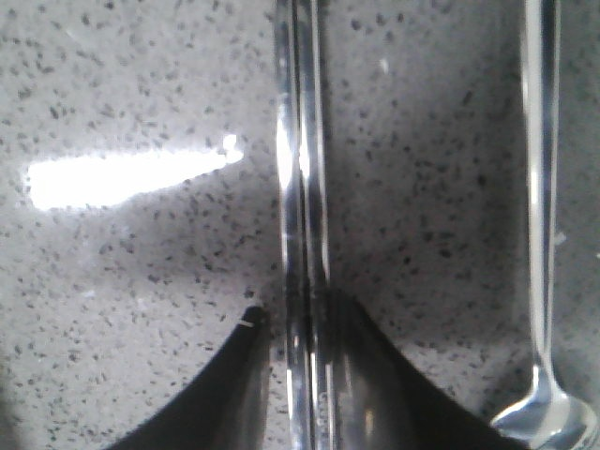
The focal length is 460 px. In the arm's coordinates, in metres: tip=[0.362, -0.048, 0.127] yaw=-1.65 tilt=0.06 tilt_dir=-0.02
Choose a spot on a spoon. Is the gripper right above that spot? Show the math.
Spoon: at (550, 419)
Where the gripper would land: (308, 319)
Gap right in the picture: about 0.070 m
Gap up in the picture: about -0.034 m
Picture right, in the arm's axes = (cos(yaw), sin(yaw)) = (cos(-1.65), sin(-1.65)) = (-0.079, -0.997)
Picture up, in the arm's axes = (-sin(yaw), cos(yaw)) = (0.997, -0.079)
Move = gap right * picture right + gap up * picture up = 0.070 * (-0.079, -0.997) + (-0.034) * (0.997, -0.079) = (-0.039, -0.067) m
New position = tip + move = (0.362, -0.048) + (-0.039, -0.067) = (0.323, -0.115) m
Distance to move = sqrt((-0.039)^2 + (-0.067)^2) = 0.078 m
Lined up (within 0.02 m)? 0.078 >= 0.02, so no
